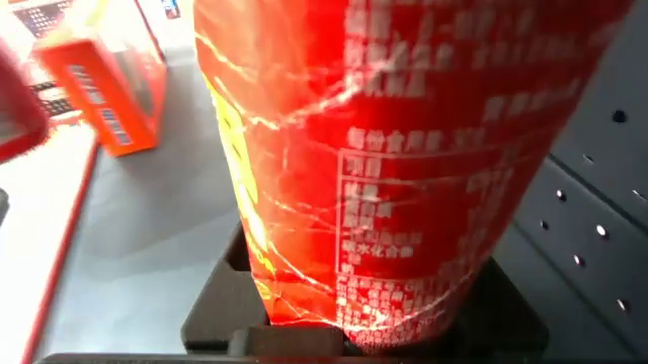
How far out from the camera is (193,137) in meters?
0.328

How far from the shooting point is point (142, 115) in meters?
0.288

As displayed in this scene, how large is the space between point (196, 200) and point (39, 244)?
11.4 centimetres

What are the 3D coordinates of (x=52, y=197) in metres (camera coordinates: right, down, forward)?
(-0.225, 0.011, 0.275)

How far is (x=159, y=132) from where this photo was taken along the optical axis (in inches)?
12.79

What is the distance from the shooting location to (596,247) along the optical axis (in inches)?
6.42

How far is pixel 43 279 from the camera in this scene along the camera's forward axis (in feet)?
0.731

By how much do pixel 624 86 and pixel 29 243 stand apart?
0.368m

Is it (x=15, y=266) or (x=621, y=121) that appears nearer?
(x=621, y=121)

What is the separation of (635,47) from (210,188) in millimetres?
275

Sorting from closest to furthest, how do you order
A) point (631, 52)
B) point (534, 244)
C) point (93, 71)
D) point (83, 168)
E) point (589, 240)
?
1. point (631, 52)
2. point (589, 240)
3. point (534, 244)
4. point (93, 71)
5. point (83, 168)

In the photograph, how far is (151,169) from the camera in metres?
0.299

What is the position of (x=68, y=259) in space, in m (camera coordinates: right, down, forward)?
(-0.181, 0.054, 0.236)

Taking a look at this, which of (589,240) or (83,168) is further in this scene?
(83,168)

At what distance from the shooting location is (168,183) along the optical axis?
0.289 metres

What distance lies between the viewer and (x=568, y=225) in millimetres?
177

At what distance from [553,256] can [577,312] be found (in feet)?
0.102

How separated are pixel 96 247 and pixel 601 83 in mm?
319

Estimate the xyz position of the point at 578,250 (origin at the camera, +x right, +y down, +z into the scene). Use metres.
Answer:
(0.136, 0.035, 0.174)

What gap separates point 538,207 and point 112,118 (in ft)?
1.052

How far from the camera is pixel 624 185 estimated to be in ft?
0.470

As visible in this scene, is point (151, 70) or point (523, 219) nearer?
point (523, 219)

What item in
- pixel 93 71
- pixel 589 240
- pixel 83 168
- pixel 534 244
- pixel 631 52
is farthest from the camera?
pixel 83 168
